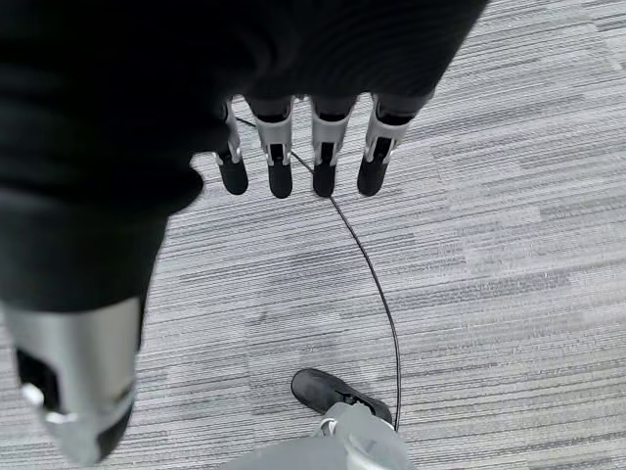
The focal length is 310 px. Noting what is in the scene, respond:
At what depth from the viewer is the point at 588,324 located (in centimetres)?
51.4

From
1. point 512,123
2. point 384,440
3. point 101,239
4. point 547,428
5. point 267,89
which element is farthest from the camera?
point 512,123

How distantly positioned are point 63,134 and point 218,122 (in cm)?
2.9

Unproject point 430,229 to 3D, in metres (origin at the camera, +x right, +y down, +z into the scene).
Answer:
(0.250, -0.038, 0.584)

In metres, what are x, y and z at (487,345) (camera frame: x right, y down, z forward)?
(0.323, 0.163, 0.530)

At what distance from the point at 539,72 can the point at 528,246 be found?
1.206 ft

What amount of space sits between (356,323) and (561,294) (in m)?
0.352

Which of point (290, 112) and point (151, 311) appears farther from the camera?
point (151, 311)

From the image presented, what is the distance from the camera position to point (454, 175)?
60.0 centimetres

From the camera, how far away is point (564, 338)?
0.515m

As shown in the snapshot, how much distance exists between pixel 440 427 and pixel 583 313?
30.7cm

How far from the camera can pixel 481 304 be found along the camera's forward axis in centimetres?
54.4

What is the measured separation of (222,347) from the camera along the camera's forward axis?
1.940ft

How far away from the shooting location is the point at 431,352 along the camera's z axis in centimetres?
53.9

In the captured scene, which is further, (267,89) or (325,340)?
(325,340)

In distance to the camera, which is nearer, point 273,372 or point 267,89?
point 267,89

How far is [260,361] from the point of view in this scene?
0.576 m

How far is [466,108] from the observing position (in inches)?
24.78

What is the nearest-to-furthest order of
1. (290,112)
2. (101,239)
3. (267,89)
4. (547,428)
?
1. (101,239)
2. (267,89)
3. (290,112)
4. (547,428)

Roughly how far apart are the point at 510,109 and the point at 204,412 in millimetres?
828

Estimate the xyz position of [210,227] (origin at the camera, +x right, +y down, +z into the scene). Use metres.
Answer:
(-0.186, -0.047, 0.657)

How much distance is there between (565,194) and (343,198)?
0.399 metres

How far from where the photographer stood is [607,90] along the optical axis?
59.3 cm
